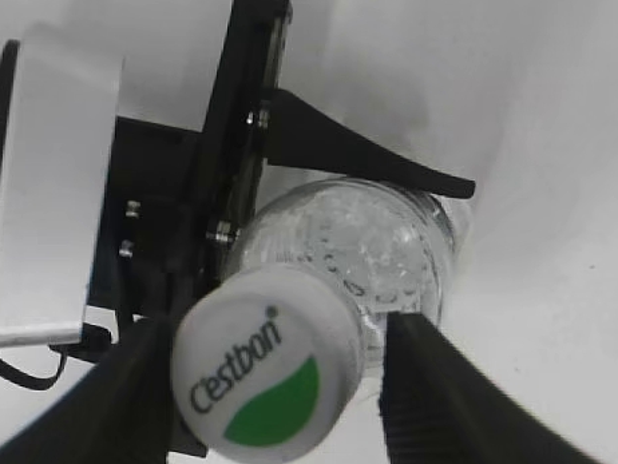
Looking at this photo, what's the depth of point [269, 249]? Reply in plain English. Answer: Maybe 164 millimetres.
hey which is further back, the cap at [262, 380] or point [312, 32]
Reply in plain English. Answer: Point [312, 32] sits farther back.
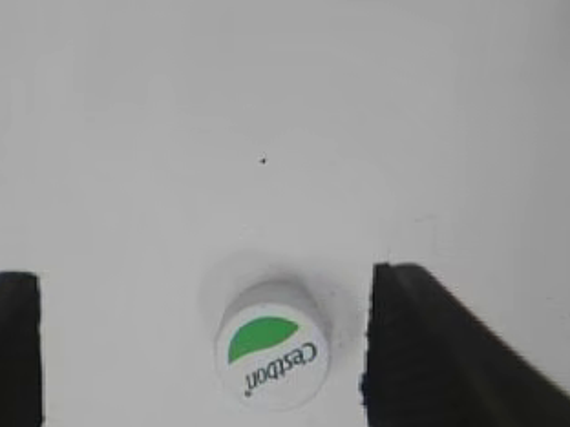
Looking at this photo, what's the depth of the cap at [274, 353]? Reply in plain English. Answer: Maybe 241 millimetres.
hey which is further back, point [444, 380] or point [256, 90]
Reply in plain English. Answer: Point [256, 90] sits farther back.
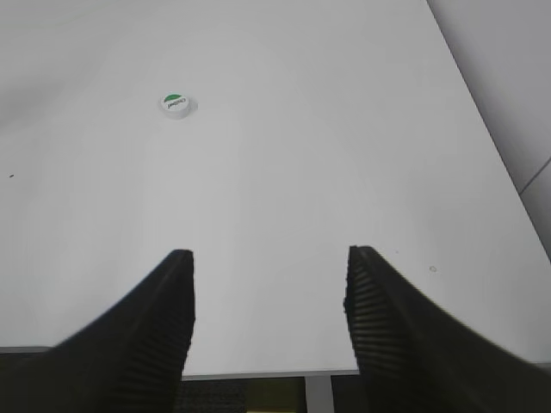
Looking at this photo, what's the depth of the cap at [178, 103]? Reply in plain English. Answer: Maybe 470 millimetres.
hey which is further back, point [468, 343] or point [12, 200]
Reply in plain English. Answer: Point [12, 200] sits farther back.
